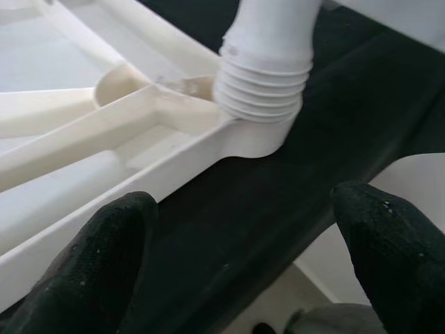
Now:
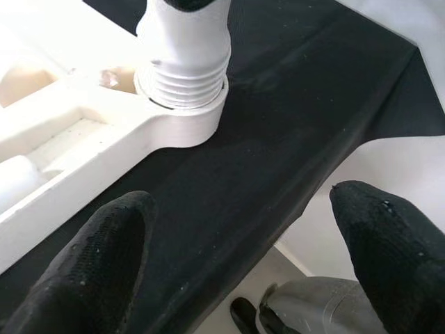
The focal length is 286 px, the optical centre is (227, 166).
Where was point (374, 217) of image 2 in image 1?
on the gripper
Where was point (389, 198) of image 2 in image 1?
on the gripper
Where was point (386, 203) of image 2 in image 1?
on the gripper
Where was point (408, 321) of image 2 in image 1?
on the gripper
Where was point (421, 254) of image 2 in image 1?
on the gripper
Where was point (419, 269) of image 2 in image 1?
on the gripper
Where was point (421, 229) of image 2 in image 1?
on the gripper
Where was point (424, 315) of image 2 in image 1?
on the gripper
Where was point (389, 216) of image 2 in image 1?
on the gripper
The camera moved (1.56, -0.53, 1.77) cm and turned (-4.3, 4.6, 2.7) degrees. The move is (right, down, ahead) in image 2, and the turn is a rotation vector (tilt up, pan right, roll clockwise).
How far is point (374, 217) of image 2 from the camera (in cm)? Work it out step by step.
Same point in image 1: it moves with the camera, so can't triangulate
Estimated depth: about 7.5 cm
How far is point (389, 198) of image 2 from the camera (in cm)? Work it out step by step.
Same point in image 1: it moves with the camera, so can't triangulate
Estimated depth: about 7.8 cm
